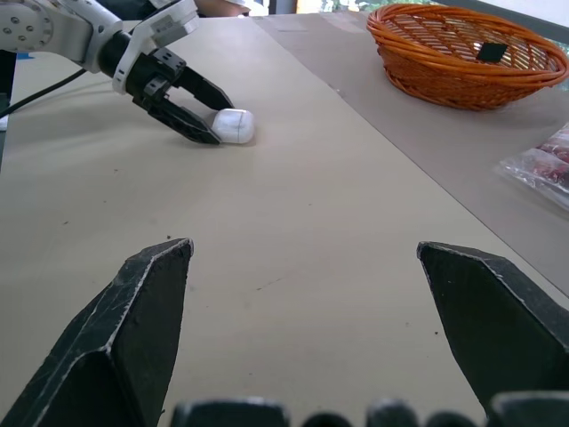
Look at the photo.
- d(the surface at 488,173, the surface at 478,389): 35.2 centimetres
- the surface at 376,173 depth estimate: 35.5 centimetres
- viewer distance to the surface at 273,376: 20.0 centimetres
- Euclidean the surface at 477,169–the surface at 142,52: 36.5 centimetres
